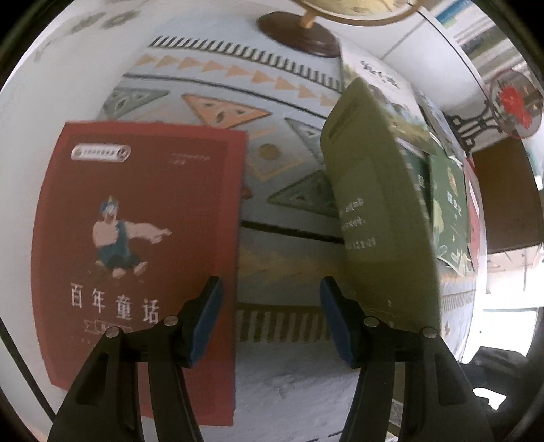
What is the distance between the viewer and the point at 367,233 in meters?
0.128

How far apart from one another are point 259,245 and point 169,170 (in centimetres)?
8.5

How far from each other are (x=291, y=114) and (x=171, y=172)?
130mm

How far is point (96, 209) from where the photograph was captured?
105 mm

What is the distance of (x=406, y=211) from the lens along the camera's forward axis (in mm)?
90

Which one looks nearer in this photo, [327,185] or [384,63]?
[327,185]

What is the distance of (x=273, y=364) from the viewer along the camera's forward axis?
0.143 meters

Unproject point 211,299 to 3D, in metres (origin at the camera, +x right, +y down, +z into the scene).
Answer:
(-0.028, 0.035, 0.093)

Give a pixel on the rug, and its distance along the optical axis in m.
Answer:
(282,238), 0.162 m

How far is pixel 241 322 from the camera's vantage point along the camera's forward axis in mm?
141

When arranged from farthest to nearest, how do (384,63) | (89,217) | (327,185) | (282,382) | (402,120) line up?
(384,63), (402,120), (327,185), (282,382), (89,217)

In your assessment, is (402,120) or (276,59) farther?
(402,120)

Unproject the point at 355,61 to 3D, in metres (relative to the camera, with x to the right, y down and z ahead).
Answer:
(0.143, -0.275, 0.246)

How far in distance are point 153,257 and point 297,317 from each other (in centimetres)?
11.5

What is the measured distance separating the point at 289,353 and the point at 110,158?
0.205 meters

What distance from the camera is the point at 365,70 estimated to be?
0.814 feet

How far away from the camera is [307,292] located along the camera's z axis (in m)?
0.161

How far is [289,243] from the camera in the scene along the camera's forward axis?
0.536 ft
